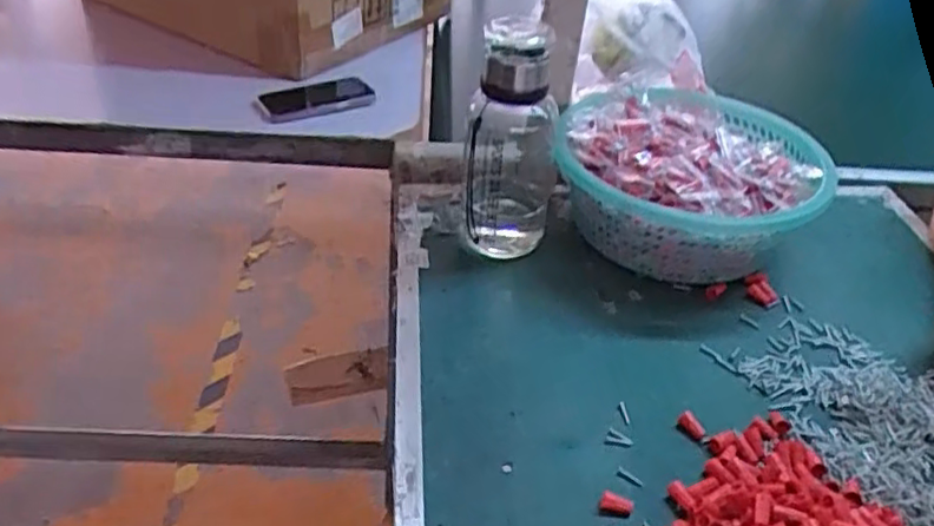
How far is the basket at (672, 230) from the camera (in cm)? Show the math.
Edge pixels: (560, 174), (838, 176)
True size ≈ 30.4 cm
Size in pixels = √((838 − 560)² + (176 − 174)²) = 278 px
Focal length ≈ 750 px
Depth = focal length × true size ÷ size in pixels = 750 × 30.4 ÷ 278 = 82.0 cm
